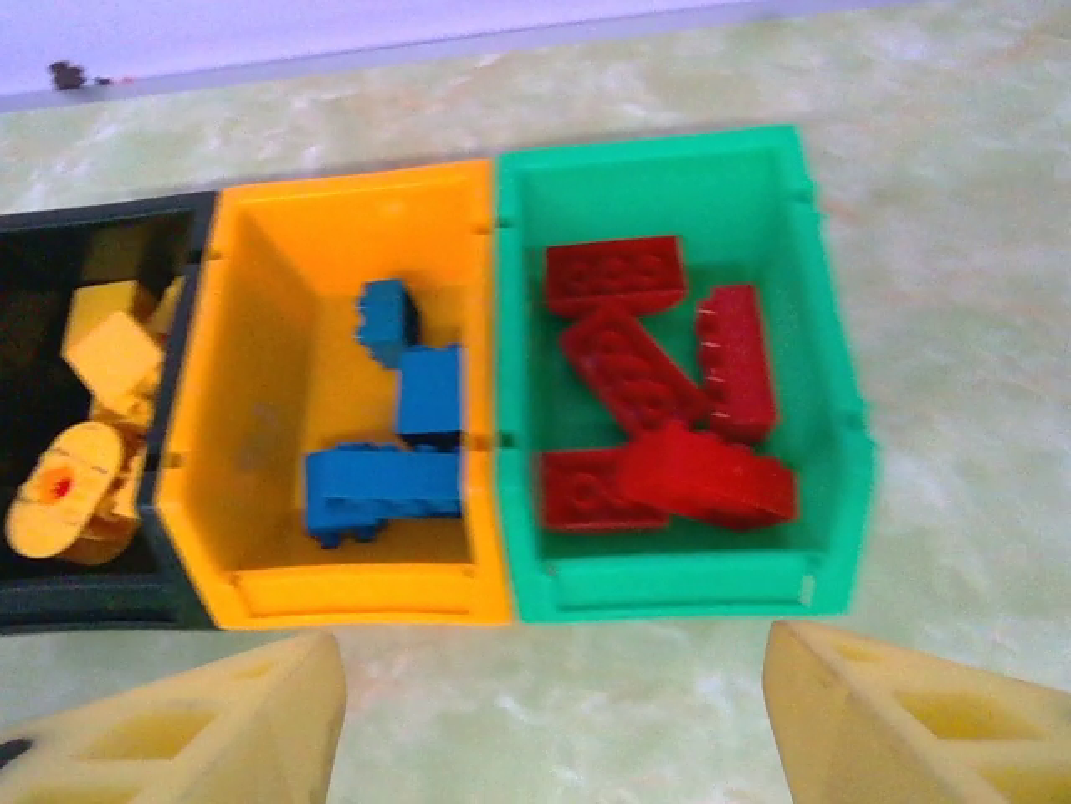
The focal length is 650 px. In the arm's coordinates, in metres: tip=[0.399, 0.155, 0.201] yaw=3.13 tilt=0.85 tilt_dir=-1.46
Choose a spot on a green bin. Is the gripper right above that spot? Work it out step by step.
Green bin: at (832, 419)
Where the gripper would land: (620, 676)
Error right in the image: about 0.079 m
Error up in the image: about 0.075 m
Image right, in the arm's axes = (cos(yaw), sin(yaw)) = (cos(3.13), sin(3.13)) = (-1.000, 0.012)
Image up, in the arm's axes = (-sin(yaw), cos(yaw)) = (-0.012, -1.000)
Move = error right * image right + error up * image up = 0.079 * (-1.000, 0.012) + 0.075 * (-0.012, -1.000) = (-0.080, -0.074) m
Target = tip + move = (0.399, 0.155) + (-0.080, -0.074) = (0.319, 0.081) m
Distance to move = sqrt((-0.080)^2 + (-0.074)^2) = 0.109 m
Lined up (within 0.02 m)? 0.109 >= 0.02, so no
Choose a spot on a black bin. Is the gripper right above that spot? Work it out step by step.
Black bin: at (102, 600)
Where the gripper would land: (620, 676)
Error right in the image: about -0.204 m
Error up in the image: about 0.033 m
Image right, in the arm's axes = (cos(yaw), sin(yaw)) = (cos(3.13), sin(3.13)) = (-1.000, 0.012)
Image up, in the arm's axes = (-sin(yaw), cos(yaw)) = (-0.012, -1.000)
Move = error right * image right + error up * image up = -0.204 * (-1.000, 0.012) + 0.033 * (-0.012, -1.000) = (0.204, -0.035) m
Target = tip + move = (0.399, 0.155) + (0.204, -0.035) = (0.603, 0.120) m
Distance to move = sqrt(0.204^2 + (-0.035)^2) = 0.207 m
Lined up (within 0.02 m)? 0.207 >= 0.02, so no
